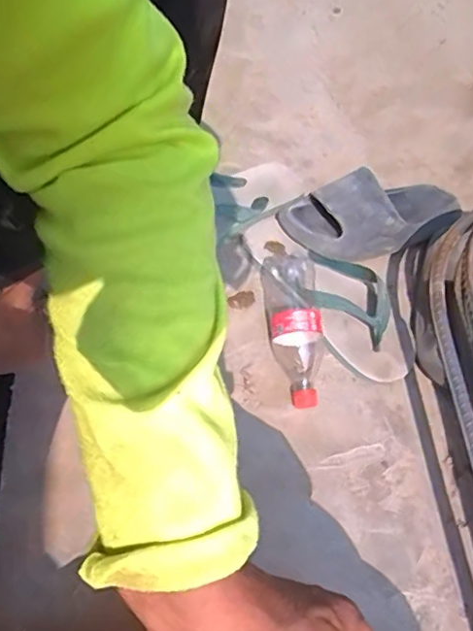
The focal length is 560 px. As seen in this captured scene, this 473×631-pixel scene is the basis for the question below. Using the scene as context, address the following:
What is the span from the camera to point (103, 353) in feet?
0.816

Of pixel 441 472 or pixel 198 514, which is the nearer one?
pixel 198 514

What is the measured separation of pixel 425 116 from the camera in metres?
0.918

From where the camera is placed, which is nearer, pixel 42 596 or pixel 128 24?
pixel 128 24

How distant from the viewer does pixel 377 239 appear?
2.251 ft

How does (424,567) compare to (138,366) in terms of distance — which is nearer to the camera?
(138,366)

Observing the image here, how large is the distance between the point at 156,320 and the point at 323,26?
1.008 m

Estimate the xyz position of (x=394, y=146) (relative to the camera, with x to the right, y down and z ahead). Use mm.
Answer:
(251, -267, 871)

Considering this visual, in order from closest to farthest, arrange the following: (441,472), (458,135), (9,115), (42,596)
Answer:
1. (9,115)
2. (42,596)
3. (441,472)
4. (458,135)

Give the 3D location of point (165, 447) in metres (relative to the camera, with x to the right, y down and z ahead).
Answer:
(-0.029, 0.055, 0.238)

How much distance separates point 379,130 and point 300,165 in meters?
0.185

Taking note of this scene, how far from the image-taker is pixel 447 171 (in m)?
0.815

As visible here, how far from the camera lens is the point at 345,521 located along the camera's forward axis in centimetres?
50.8

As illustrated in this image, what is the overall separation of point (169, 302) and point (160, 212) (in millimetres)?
41

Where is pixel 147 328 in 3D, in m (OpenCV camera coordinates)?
(-0.037, 0.006, 0.246)

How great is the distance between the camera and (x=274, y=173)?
0.786 m

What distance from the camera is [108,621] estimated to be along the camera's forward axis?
1.430ft

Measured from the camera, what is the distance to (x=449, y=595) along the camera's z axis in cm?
47.7

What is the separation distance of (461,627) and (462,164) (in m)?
0.630

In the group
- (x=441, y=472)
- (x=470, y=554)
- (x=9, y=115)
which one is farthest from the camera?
(x=441, y=472)

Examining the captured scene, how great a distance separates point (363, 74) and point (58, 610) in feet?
3.044

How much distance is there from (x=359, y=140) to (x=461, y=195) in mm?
194

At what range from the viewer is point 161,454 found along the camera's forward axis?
0.238 m
